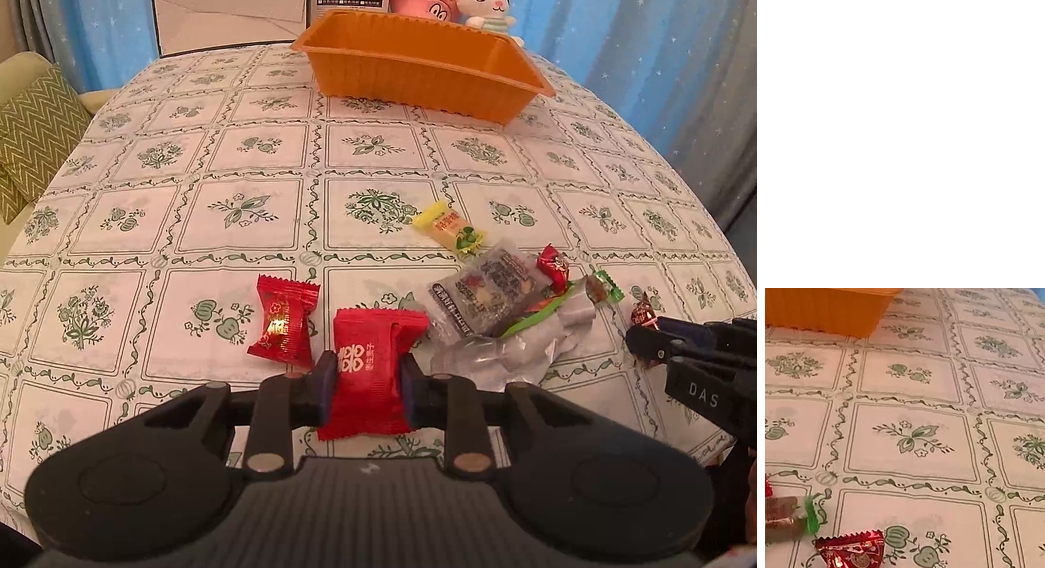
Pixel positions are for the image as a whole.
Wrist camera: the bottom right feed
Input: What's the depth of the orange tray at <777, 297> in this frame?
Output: The depth is 13.3 in.
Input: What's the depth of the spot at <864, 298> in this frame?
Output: The depth is 12.8 in.
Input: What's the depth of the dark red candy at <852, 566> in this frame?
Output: The depth is 5.4 in.
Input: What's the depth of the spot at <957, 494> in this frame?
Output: The depth is 8.7 in.
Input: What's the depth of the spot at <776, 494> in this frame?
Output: The depth is 7.9 in.
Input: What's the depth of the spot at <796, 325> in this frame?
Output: The depth is 14.5 in.
